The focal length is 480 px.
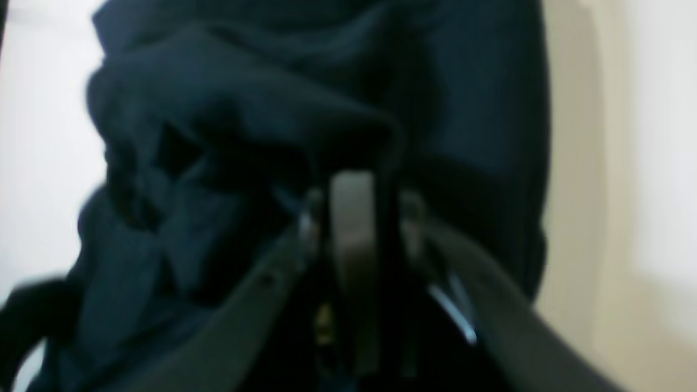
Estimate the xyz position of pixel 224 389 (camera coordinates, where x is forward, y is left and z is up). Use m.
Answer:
(0.061, 0.016, -0.025)

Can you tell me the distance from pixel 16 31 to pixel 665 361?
793mm

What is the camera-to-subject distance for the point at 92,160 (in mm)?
404

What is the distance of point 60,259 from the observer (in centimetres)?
40.6

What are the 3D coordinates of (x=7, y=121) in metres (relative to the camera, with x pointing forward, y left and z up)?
(0.600, 0.398, 0.085)

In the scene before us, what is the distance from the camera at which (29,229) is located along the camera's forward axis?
0.471m

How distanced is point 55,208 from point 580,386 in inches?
18.67

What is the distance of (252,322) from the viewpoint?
7.5 cm

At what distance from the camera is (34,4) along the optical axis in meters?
0.636

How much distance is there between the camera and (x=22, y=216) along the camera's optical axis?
48.9cm

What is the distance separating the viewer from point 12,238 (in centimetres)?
49.6

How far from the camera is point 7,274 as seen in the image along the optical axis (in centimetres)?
48.6

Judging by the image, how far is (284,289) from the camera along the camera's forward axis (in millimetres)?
83

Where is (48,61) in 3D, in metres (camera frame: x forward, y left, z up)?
(0.542, 0.314, 0.139)
